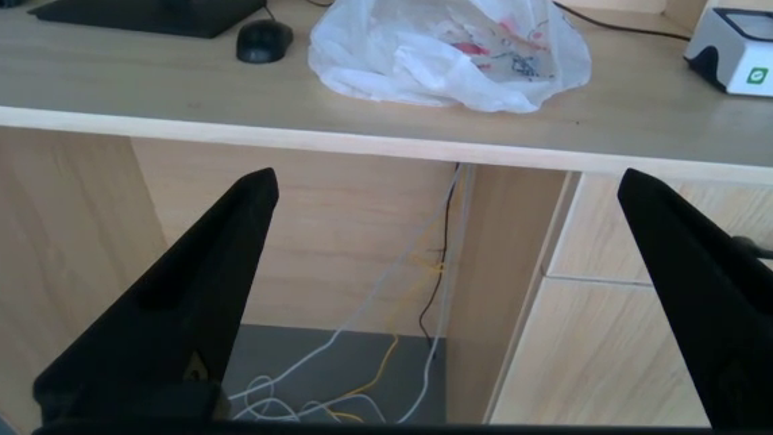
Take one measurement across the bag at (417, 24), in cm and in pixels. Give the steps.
True span ≈ 29.0 cm
Edges: (322, 18), (579, 35)
Apparent span = sqrt((579 - 322)^2 + (35 - 18)^2) = 258 px
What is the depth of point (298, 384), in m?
1.193
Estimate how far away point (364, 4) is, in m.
0.433
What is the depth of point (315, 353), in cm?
124.8
